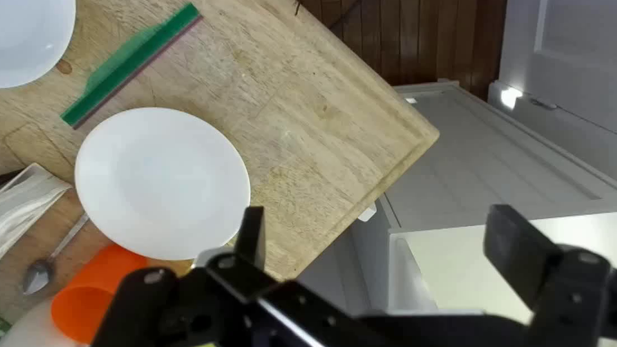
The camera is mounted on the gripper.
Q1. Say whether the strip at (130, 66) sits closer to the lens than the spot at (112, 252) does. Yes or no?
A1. Yes.

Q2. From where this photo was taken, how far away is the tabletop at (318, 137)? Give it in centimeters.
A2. 41.0 centimeters.

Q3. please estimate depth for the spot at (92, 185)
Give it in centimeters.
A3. 40.6 centimeters.

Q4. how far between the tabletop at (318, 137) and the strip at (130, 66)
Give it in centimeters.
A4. 18.8 centimeters.

